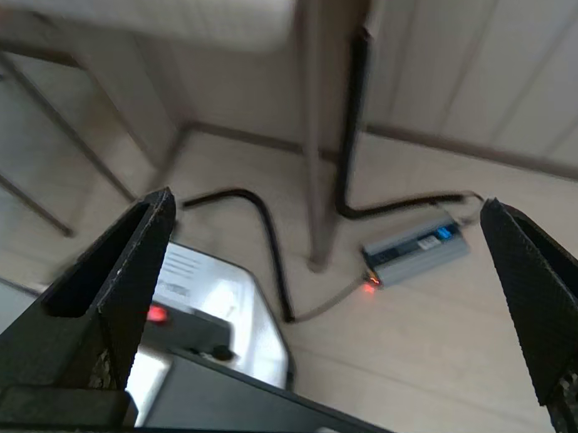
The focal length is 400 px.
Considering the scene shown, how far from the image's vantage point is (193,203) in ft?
3.493

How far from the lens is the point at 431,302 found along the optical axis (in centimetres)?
88.6

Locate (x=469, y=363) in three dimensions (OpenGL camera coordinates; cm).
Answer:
(39.3, -31.9, -86.0)

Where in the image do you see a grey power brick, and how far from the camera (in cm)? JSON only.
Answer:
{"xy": [416, 249], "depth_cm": 91.4}

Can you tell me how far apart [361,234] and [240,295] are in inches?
15.13

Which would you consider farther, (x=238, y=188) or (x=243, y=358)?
(x=238, y=188)

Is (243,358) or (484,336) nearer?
(243,358)

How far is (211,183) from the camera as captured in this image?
108.8 centimetres

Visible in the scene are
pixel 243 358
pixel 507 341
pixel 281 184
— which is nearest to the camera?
pixel 243 358

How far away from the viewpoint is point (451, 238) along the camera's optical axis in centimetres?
91.3

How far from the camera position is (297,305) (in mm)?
920

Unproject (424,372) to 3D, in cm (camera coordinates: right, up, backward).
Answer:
(29.6, -33.9, -86.1)

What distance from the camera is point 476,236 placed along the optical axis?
93.8 centimetres

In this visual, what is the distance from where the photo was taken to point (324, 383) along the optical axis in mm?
855

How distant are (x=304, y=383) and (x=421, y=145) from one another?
2.182 ft

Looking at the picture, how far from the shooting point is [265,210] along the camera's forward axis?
102.1cm

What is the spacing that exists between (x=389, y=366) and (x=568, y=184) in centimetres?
65.2

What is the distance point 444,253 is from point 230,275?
0.494 meters
